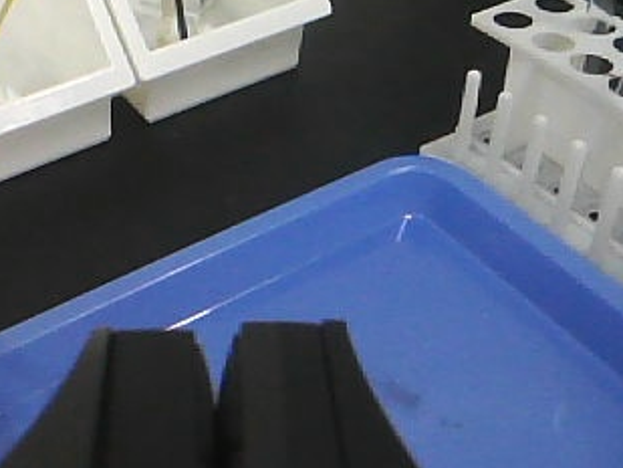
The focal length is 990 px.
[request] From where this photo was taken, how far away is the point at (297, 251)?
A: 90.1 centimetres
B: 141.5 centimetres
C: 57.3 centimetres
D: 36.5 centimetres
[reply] C
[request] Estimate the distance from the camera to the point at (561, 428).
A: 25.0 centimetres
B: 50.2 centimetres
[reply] B
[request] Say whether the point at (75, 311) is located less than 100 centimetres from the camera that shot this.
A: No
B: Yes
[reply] B
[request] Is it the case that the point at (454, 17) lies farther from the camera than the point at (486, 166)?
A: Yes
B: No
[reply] A
